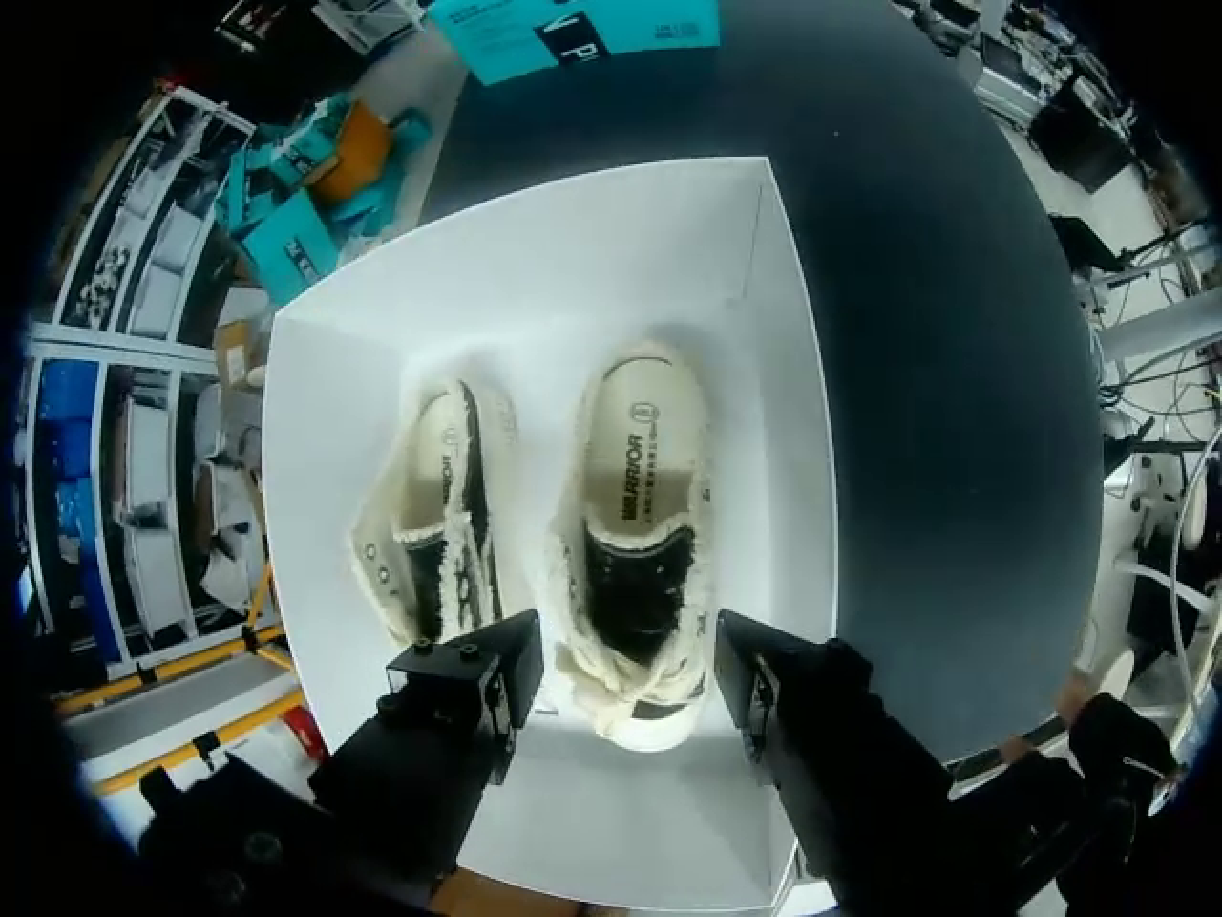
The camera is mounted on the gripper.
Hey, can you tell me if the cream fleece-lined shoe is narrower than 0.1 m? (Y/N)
Y
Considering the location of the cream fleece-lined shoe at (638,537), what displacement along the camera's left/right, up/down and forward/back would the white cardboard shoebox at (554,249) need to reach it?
0.043 m right, 0.147 m down, 0.003 m forward
